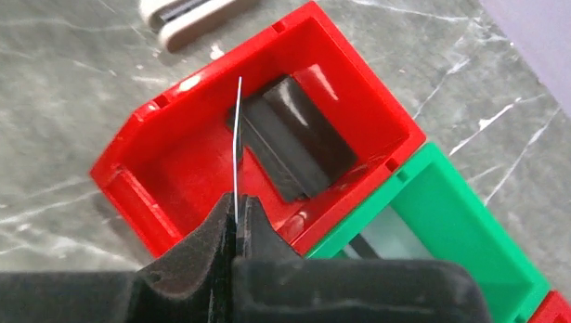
Question: What's the camera's distance to the spot at pixel 51,262 in m? A rough figure will do.
Answer: 0.26 m

Question: Looking at this photo, what's the depth of the spot at pixel 53,155 in m? A rough figure will do.
Answer: 0.27 m

Question: The spot at pixel 341,215 — depth in m? A rough figure will do.
Answer: 0.24 m

